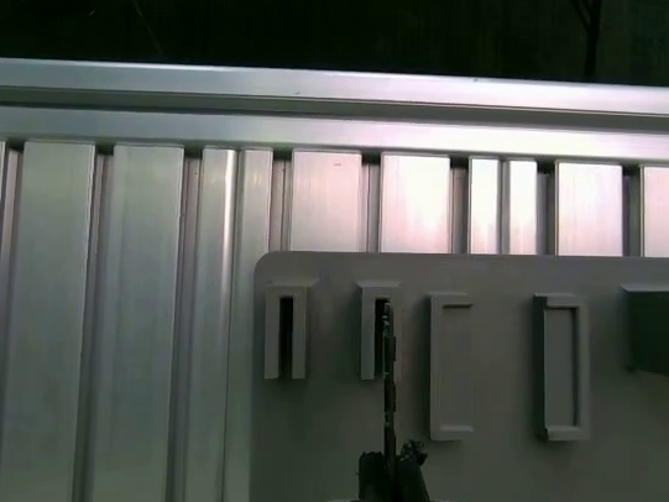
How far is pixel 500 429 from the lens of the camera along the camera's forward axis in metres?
0.20

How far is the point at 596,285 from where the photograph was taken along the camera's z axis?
0.21 metres

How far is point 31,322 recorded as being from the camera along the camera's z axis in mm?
211

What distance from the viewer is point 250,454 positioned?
203mm

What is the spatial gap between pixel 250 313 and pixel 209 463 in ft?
0.22

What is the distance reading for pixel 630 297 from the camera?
205 mm

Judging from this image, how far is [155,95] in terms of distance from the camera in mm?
218

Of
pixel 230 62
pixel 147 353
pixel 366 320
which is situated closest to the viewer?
pixel 366 320

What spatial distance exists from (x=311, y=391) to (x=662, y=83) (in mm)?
1190

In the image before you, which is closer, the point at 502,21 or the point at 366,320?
the point at 366,320

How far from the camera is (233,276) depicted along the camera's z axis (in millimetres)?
213

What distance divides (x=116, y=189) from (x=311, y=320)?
10.2cm

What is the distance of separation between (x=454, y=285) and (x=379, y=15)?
986 mm

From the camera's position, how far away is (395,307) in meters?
0.19

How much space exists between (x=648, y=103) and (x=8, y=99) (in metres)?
0.29

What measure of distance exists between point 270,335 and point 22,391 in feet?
0.38

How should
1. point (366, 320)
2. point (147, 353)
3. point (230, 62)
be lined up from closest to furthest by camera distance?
1. point (366, 320)
2. point (147, 353)
3. point (230, 62)

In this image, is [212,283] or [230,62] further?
[230,62]

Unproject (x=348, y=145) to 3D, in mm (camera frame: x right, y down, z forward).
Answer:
(6, -46, 216)

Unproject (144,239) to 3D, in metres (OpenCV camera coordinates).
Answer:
(-0.082, -0.005, 0.214)

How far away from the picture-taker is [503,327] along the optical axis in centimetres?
20.4

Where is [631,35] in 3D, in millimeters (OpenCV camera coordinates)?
(652, -474, 1053)
